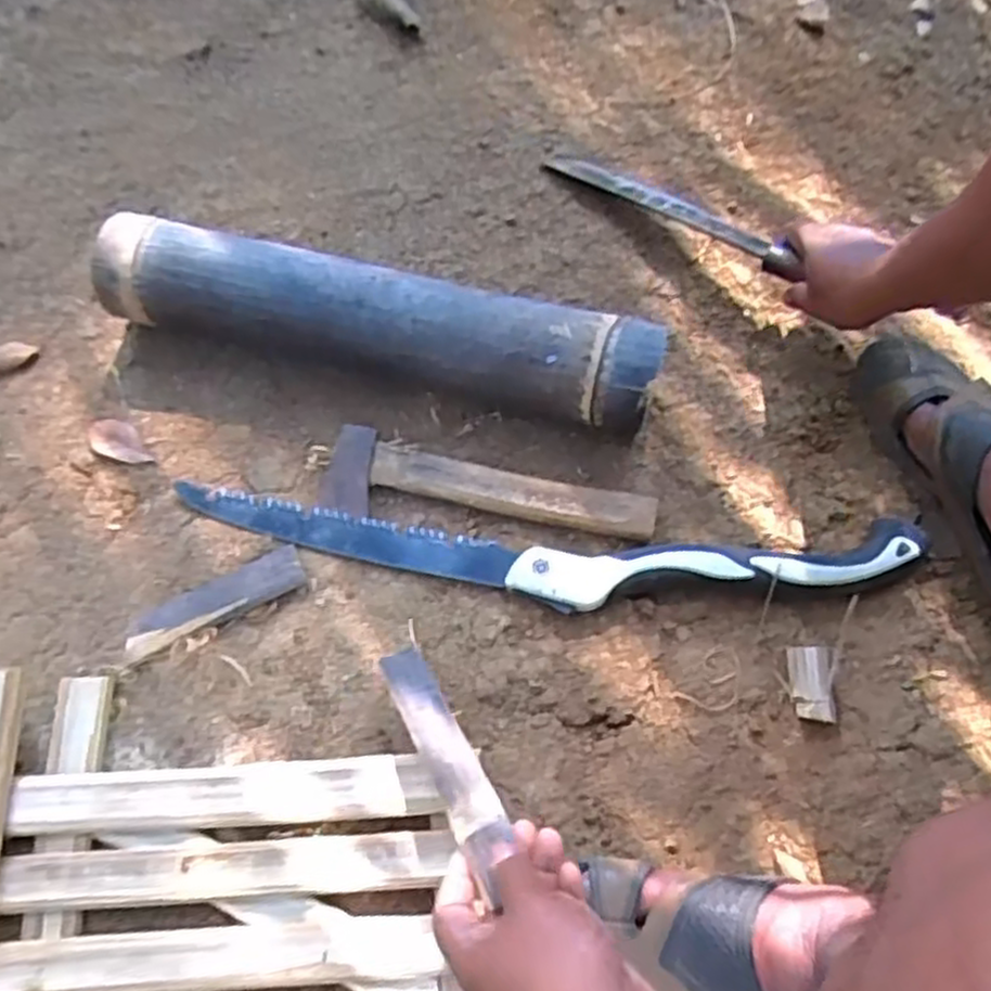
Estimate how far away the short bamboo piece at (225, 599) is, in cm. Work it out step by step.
Opposite edges: (124, 646), (301, 562)
Physical size across the line of sight ≈ 15.2 cm
Size in pixels = sqrt((301 - 124)^2 + (646 - 562)^2) = 196 px
Focal length ≈ 830 px
Depth = focal length * physical size / size in pixels = 830 * 15.2 / 196 = 64.4 cm
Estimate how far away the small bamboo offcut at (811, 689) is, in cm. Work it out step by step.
Opposite edges: (808, 646), (814, 722)
Physical size across the line of sight ≈ 5.9 cm
Size in pixels = sqrt((814 - 808)^2 + (722 - 646)^2) = 76 px
Depth = focal length * physical size / size in pixels = 830 * 5.9 / 76 = 64.4 cm
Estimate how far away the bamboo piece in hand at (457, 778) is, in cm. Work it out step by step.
Opposite edges: (387, 655), (500, 909)
Physical size across the line of sight ≈ 17.8 cm
Size in pixels = sqrt((500 - 387)^2 + (909 - 655)^2) = 278 px
Depth = focal length * physical size / size in pixels = 830 * 17.8 / 278 = 53.1 cm
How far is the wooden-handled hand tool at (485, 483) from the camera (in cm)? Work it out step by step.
Opposite edges: (330, 461), (649, 540)
Physical size across the line of sight ≈ 27.1 cm
Size in pixels = sqrt((649 - 330)^2 + (540 - 461)^2) = 329 px
Depth = focal length * physical size / size in pixels = 830 * 27.1 / 329 = 68.4 cm
